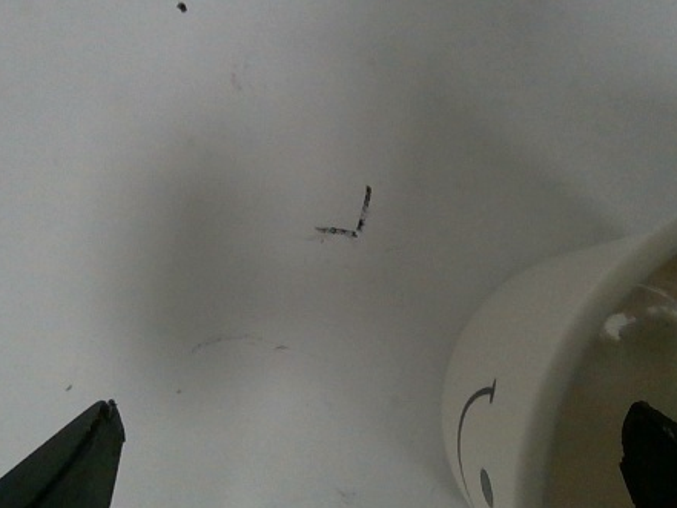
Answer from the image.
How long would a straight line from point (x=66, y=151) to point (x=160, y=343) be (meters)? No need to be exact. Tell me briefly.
It comes to 0.06 meters.
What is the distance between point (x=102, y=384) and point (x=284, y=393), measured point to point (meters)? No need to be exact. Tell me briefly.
I'd say 0.05 meters.
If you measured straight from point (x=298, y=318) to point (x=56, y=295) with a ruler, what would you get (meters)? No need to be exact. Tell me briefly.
~0.07 meters
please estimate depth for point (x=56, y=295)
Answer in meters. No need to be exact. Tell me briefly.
About 0.17 meters.
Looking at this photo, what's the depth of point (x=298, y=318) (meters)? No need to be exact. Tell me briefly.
0.17 meters or so.
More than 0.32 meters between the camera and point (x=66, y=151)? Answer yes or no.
no
